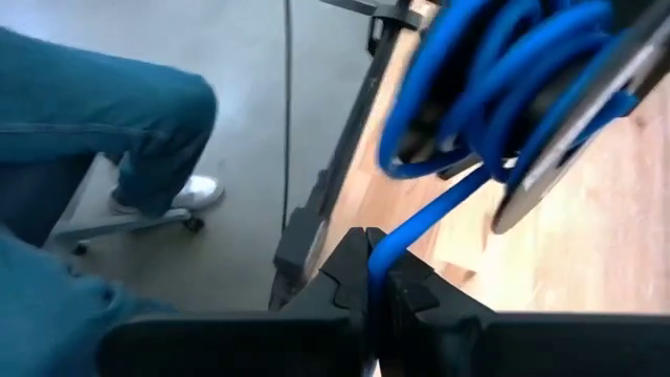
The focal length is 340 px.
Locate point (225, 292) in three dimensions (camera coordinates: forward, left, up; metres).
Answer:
(0.991, 0.317, -0.310)

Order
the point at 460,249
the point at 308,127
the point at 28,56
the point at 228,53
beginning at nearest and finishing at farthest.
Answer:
the point at 460,249
the point at 28,56
the point at 308,127
the point at 228,53

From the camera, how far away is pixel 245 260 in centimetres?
103.7

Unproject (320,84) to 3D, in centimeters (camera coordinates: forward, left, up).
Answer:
(135.5, 5.1, 41.1)

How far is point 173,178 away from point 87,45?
3.709 ft

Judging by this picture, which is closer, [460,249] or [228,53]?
[460,249]

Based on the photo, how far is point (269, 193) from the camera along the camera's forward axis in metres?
1.14

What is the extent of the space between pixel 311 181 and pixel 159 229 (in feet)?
1.67

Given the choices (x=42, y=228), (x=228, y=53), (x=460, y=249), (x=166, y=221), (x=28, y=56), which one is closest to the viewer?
(x=460, y=249)

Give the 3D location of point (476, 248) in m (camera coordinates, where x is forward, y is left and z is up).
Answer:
(0.304, -0.129, -0.055)

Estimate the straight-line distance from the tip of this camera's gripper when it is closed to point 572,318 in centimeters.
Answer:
7.5

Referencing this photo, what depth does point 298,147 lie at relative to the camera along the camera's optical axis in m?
1.22

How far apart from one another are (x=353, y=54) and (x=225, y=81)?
538 mm

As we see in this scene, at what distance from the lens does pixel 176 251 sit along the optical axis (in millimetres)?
1043

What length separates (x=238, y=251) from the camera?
3.438ft

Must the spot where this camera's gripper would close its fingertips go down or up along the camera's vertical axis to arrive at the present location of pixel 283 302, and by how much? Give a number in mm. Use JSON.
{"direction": "down", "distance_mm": 75}

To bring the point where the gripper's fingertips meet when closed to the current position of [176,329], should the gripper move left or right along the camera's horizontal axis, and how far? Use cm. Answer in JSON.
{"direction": "left", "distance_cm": 2.6}

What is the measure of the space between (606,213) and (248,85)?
4.145 ft

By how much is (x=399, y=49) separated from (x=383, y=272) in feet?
1.26

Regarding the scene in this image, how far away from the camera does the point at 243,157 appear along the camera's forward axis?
1.20 metres

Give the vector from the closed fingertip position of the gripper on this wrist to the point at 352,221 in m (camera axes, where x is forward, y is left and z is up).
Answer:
(0.200, -0.006, -0.013)

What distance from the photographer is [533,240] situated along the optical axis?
310 mm

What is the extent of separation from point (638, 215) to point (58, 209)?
85.5cm

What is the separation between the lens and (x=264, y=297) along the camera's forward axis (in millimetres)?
987

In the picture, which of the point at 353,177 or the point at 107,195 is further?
the point at 107,195

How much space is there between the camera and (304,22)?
150.8 centimetres

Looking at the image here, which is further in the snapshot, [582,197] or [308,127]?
[308,127]
